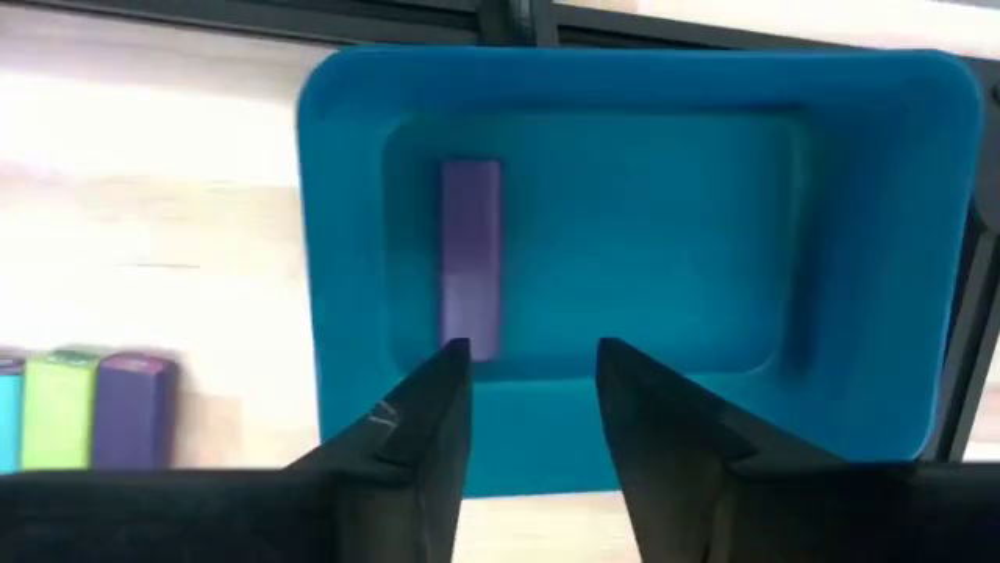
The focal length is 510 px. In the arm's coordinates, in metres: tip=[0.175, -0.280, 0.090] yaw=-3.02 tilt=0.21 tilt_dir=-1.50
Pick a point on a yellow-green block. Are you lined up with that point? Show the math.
Yellow-green block: pixel (60, 372)
Spot straight below the gripper: (521, 285)
Error right in the picture ~ -0.176 m
Error up in the picture ~ -0.030 m
Picture right, in the arm's axes = (cos(yaw), sin(yaw)) = (cos(-3.02), sin(-3.02)) = (-0.993, -0.121)
Picture up, in the arm's axes = (-sin(yaw), cos(yaw)) = (0.121, -0.993)
Move = error right * picture right + error up * picture up = -0.176 * (-0.993, -0.121) + (-0.030) * (0.121, -0.993) = (0.171, 0.051) m
New position = tip + move = (0.175, -0.280) + (0.171, 0.051) = (0.346, -0.229) m
Distance to move = sqrt(0.171**2 + 0.051**2) = 0.178 m
Lined up (within 0.02 m)? 0.178 >= 0.02, so no
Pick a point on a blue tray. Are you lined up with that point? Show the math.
Blue tray: pixel (738, 185)
Spot straight below the gripper: (521, 285)
Error right in the picture ~ 0.088 m
Error up in the picture ~ 0.040 m
Picture right, in the arm's axes = (cos(yaw), sin(yaw)) = (cos(-3.02), sin(-3.02)) = (-0.993, -0.121)
Picture up, in the arm's axes = (-sin(yaw), cos(yaw)) = (0.121, -0.993)
Move = error right * picture right + error up * picture up = 0.088 * (-0.993, -0.121) + 0.040 * (0.121, -0.993) = (-0.083, -0.050) m
New position = tip + move = (0.175, -0.280) + (-0.083, -0.050) = (0.092, -0.330) m
Distance to move = sqrt((-0.083)**2 + (-0.050)**2) = 0.097 m
Lined up (within 0.02 m)? 0.097 >= 0.02, so no
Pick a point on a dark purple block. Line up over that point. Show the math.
Dark purple block: pixel (136, 376)
Spot straight below the gripper: (521, 285)
Error right in the picture ~ -0.148 m
Error up in the picture ~ -0.032 m
Picture right, in the arm's axes = (cos(yaw), sin(yaw)) = (cos(-3.02), sin(-3.02)) = (-0.993, -0.121)
Picture up, in the arm's axes = (-sin(yaw), cos(yaw)) = (0.121, -0.993)
Move = error right * picture right + error up * picture up = -0.148 * (-0.993, -0.121) + (-0.032) * (0.121, -0.993) = (0.143, 0.050) m
New position = tip + move = (0.175, -0.280) + (0.143, 0.050) = (0.318, -0.230) m
Distance to move = sqrt(0.143**2 + 0.050**2) = 0.151 m
Lined up before the move (within 0.02 m)? 0.151 >= 0.02, so no
